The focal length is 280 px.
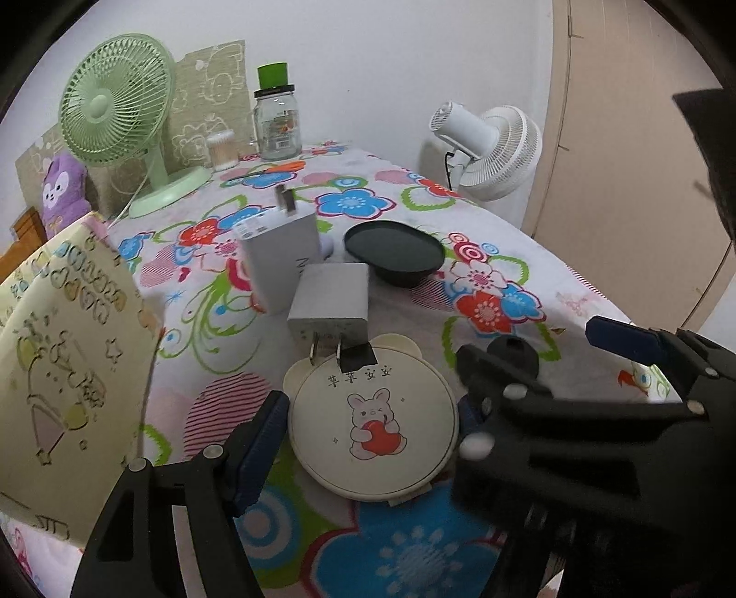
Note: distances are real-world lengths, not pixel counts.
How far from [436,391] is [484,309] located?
0.07 m

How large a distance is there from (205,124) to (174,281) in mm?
461

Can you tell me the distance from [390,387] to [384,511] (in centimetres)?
5.4

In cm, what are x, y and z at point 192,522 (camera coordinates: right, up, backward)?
(-4.3, -4.8, -4.4)

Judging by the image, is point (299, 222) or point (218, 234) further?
point (218, 234)

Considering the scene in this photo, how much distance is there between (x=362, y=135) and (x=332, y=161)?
0.30 m

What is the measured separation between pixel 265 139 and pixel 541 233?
1.14 meters

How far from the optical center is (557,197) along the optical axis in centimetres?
88.6

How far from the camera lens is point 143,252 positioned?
23.8cm

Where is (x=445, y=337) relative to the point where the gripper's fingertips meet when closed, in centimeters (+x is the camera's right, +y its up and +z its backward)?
(4.2, 2.6, -2.4)

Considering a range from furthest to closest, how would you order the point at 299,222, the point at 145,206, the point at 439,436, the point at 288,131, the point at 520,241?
the point at 288,131, the point at 145,206, the point at 520,241, the point at 299,222, the point at 439,436

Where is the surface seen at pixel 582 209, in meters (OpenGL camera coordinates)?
(0.811, 0.432, -0.798)

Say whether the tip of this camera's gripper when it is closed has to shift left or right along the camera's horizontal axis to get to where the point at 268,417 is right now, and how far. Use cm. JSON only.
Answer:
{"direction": "left", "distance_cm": 3.7}

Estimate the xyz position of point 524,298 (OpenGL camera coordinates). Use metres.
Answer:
(0.107, 0.016, -0.177)

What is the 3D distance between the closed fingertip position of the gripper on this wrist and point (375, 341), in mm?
28

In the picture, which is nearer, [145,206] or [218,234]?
[218,234]

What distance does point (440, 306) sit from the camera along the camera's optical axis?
0.17 m

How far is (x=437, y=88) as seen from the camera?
1.862 ft

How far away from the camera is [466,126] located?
516 mm

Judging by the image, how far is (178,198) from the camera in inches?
13.74

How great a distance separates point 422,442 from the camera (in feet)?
0.35

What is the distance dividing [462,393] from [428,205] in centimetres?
21.3

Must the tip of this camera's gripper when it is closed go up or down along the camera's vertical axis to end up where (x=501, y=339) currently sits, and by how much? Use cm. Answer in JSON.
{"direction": "up", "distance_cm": 2.5}

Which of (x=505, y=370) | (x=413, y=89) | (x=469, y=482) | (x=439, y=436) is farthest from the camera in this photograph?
(x=413, y=89)

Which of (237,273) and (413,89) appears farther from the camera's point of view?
(413,89)

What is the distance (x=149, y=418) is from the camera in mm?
117

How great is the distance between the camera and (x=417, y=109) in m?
0.60
